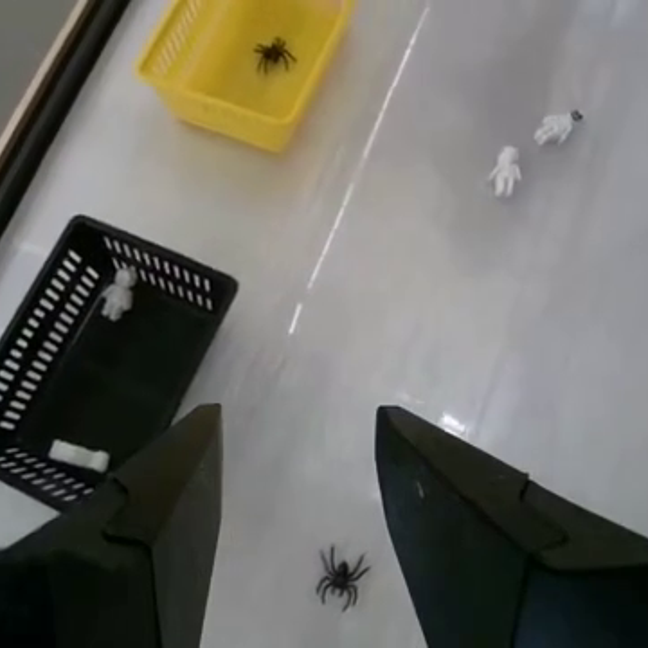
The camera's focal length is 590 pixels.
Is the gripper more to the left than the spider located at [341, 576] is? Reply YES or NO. YES.
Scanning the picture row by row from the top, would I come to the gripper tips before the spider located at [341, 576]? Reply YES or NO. YES.
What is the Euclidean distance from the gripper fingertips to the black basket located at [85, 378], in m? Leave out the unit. 0.292
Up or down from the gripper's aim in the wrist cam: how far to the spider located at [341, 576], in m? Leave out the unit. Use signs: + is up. -0.193
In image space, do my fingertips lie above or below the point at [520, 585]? Above.
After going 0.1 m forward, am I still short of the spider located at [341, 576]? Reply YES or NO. YES.
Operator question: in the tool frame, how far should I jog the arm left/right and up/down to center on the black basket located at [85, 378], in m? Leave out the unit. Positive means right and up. -0.116, -0.103
